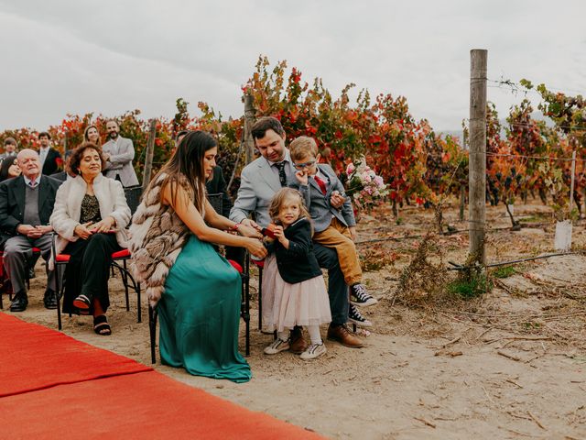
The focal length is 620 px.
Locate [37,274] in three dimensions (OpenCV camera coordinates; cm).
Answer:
(-310, 66, 755)

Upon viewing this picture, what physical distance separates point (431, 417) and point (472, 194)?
2.91 m

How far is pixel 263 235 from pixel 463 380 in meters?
1.57

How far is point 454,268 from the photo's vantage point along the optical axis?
5.46 m

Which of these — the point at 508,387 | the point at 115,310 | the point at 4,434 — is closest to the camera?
the point at 4,434

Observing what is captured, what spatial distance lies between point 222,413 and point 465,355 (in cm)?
191

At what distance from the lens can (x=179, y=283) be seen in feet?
12.6

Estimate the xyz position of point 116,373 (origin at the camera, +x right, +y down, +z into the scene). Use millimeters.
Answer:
(-1027, 893, 3621)

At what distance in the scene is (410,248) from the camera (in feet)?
27.6

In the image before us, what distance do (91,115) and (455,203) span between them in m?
9.47

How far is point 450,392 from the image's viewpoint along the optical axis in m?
3.45

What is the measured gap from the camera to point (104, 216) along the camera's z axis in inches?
203

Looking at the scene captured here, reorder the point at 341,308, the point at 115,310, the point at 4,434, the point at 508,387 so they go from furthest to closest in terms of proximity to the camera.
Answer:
the point at 115,310 > the point at 341,308 > the point at 508,387 > the point at 4,434

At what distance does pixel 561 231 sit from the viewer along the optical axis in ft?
25.0

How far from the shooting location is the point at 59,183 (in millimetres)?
6102

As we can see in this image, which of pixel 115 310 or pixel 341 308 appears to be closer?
pixel 341 308

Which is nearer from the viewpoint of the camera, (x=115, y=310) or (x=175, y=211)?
(x=175, y=211)

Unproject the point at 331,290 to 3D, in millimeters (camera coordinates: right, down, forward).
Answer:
(275, 496, 4398)

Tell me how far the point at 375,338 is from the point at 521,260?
2065 millimetres

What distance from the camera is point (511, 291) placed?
5598 mm

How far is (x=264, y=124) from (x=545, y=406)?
2.50 meters

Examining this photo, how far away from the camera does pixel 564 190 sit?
8.16 m
